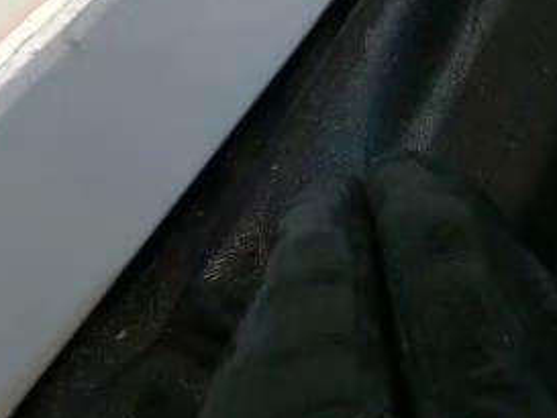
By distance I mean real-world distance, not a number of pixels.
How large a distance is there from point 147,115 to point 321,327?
0.052 meters

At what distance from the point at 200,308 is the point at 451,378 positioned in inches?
2.07

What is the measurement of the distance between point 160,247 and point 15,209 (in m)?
0.030

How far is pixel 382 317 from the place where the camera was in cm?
6.9

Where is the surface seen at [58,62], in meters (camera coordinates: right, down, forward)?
(-0.025, -0.017, 0.093)

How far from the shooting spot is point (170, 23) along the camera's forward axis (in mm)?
106

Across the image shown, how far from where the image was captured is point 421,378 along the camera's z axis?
62 millimetres

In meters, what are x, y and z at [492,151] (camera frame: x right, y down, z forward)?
(0.031, -0.008, 0.120)

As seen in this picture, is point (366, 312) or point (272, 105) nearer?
point (366, 312)

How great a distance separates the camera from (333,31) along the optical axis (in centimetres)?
13.7

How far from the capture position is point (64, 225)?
0.103 metres

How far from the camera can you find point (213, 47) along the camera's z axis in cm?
11.6

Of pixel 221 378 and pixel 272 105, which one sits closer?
pixel 221 378

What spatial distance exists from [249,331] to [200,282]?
4.4 cm

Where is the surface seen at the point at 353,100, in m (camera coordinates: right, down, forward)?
(0.011, -0.016, 0.124)

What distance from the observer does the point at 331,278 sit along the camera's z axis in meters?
0.072

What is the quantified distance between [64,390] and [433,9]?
0.080 meters

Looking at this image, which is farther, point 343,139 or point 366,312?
point 343,139

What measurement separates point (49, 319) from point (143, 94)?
0.030m

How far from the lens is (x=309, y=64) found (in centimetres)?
13.3

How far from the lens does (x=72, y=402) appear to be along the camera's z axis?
10.7cm
